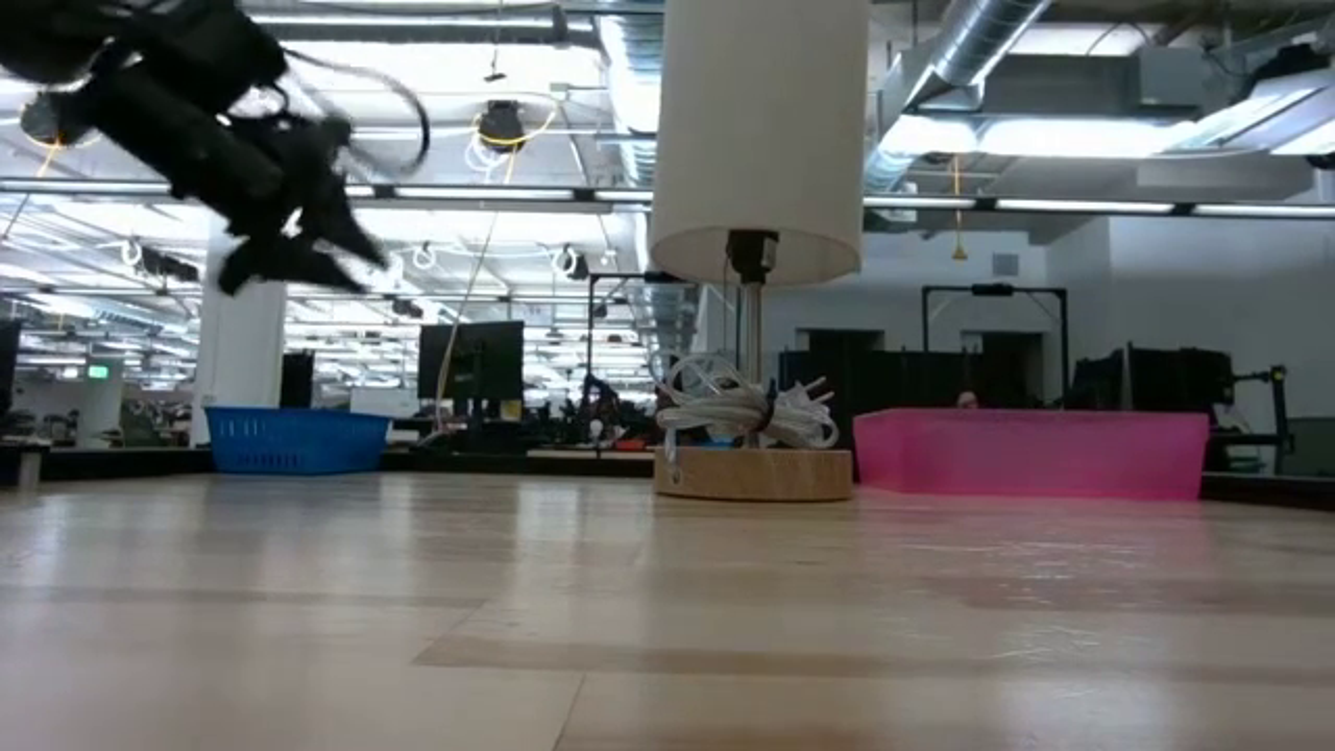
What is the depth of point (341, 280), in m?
0.558
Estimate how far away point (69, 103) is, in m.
0.439
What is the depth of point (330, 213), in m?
0.520
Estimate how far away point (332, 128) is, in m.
0.475
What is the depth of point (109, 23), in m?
0.436
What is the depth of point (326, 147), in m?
0.462
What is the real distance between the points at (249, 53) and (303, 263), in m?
0.157
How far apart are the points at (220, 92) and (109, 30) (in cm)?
7.8
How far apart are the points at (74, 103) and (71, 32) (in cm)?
4.3
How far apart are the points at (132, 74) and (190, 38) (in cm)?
5.1
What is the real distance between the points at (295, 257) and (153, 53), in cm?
16.0
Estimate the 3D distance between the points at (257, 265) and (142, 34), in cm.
16.5
